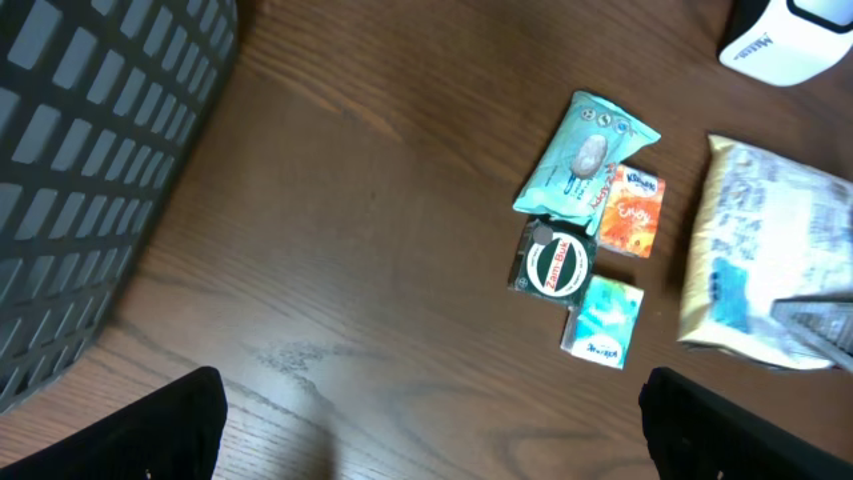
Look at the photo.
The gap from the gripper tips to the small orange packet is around 0.345 m.
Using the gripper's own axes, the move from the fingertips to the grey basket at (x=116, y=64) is 0.152 m left, 0.057 m up and 0.153 m forward.
